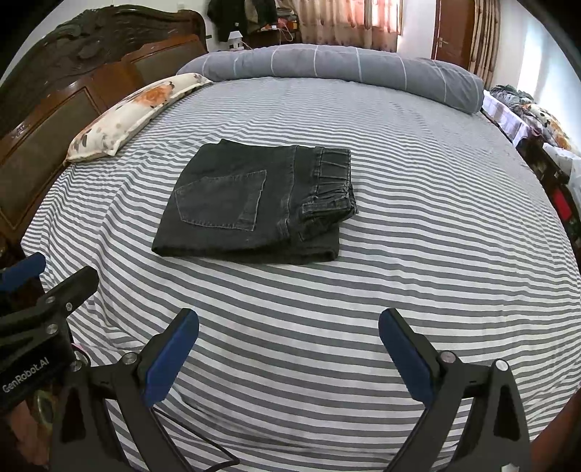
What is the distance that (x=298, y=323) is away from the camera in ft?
0.76

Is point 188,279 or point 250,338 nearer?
point 250,338

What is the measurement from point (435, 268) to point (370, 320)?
12.1cm

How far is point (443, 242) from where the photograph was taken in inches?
10.73

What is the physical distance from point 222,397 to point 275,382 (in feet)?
0.20

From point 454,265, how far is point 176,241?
0.39 meters

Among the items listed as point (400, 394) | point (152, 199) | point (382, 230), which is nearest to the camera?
point (400, 394)

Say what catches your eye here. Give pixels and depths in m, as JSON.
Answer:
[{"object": "pillow", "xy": [137, 112], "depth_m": 0.510}]

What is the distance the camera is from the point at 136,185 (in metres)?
0.38

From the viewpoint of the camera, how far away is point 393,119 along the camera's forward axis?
492 mm

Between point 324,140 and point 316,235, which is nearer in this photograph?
point 316,235

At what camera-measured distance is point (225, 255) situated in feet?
0.92

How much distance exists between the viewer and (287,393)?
0.20 meters

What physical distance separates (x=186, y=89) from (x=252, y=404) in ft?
3.37

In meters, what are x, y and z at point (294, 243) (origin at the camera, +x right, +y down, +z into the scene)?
(0.007, -0.004, 0.270)

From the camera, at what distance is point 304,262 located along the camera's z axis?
0.27m

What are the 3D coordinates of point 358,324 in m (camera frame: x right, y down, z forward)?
(0.076, 0.086, 0.227)

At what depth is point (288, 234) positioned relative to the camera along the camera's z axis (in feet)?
0.86
